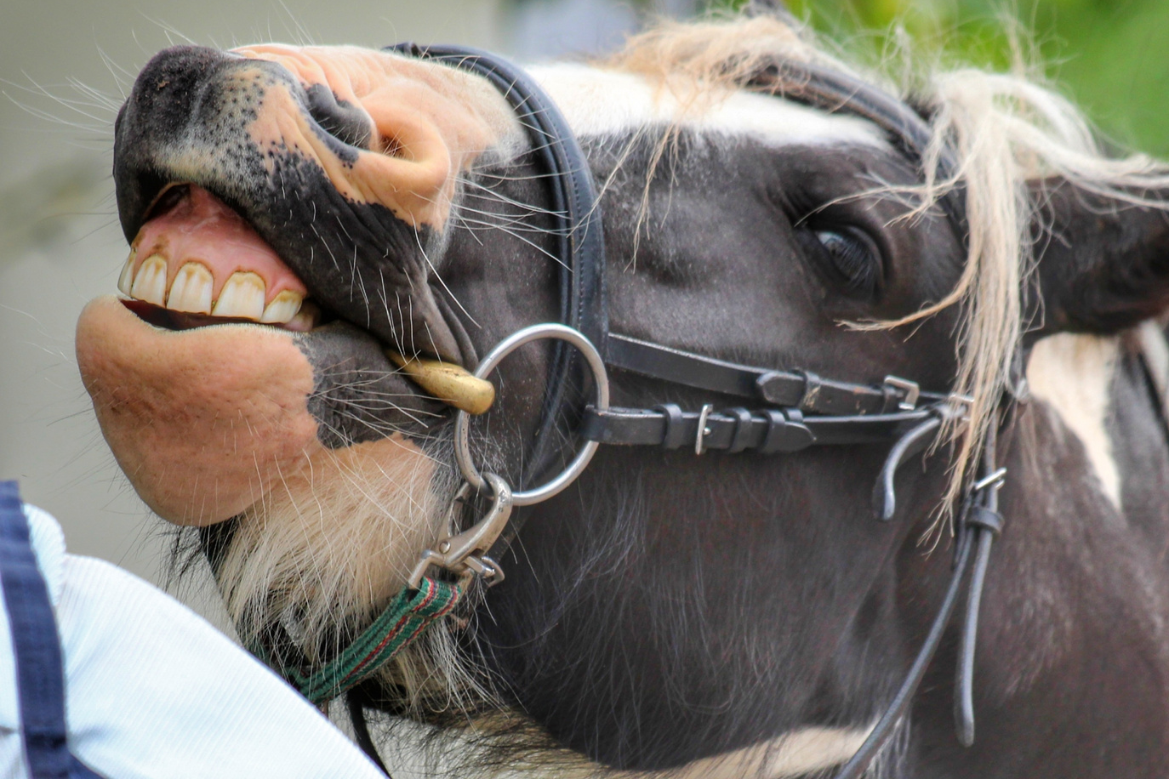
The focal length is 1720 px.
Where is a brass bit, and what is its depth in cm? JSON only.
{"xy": [447, 383], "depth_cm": 67.6}
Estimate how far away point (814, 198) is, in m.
0.799
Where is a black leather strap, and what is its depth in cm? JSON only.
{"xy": [742, 428], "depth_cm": 76.1}
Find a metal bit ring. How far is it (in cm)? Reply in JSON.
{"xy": [488, 370], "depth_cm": 68.8}
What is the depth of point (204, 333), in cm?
63.8
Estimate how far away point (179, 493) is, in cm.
65.4
